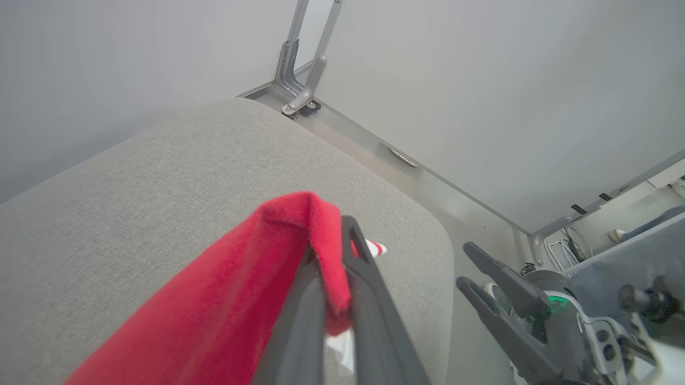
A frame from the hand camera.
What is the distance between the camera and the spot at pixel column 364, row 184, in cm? Close to 47.0 cm.
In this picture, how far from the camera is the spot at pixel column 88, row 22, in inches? It's about 16.2 in away.
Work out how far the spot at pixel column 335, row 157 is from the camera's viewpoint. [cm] 48.6 cm from the camera.
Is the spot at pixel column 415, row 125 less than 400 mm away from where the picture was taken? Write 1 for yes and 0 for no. 0
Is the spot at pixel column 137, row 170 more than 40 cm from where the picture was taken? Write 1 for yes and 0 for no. 0
